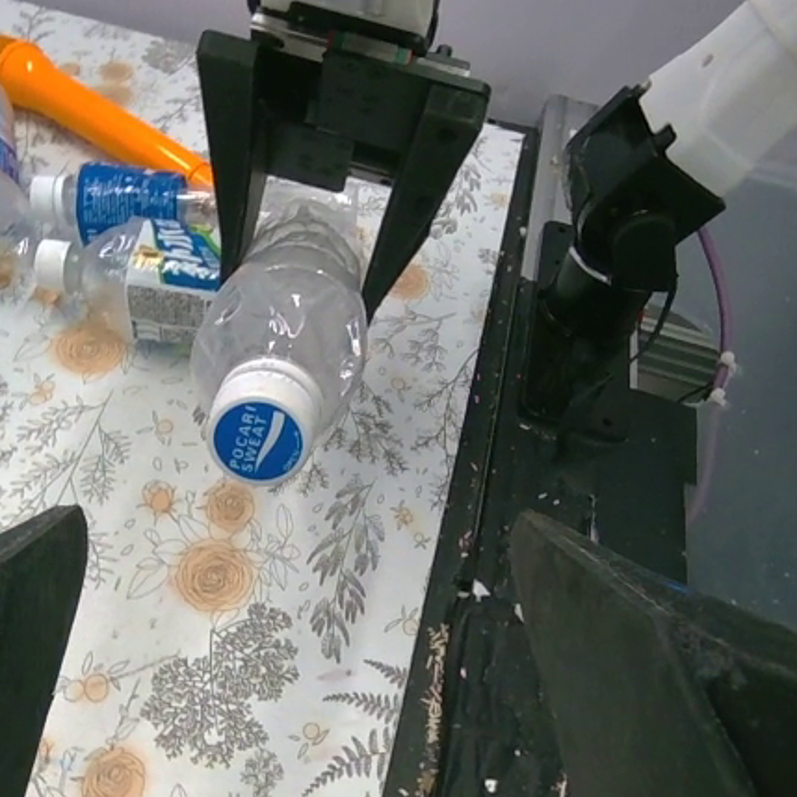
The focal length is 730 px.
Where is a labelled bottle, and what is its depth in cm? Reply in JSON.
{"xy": [95, 199], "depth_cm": 44.9}
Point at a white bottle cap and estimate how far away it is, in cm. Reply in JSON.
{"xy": [266, 413], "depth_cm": 19.4}
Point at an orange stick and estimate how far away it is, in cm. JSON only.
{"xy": [30, 78], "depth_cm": 54.9}
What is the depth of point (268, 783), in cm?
32.3
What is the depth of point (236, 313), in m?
0.234
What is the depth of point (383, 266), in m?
0.305
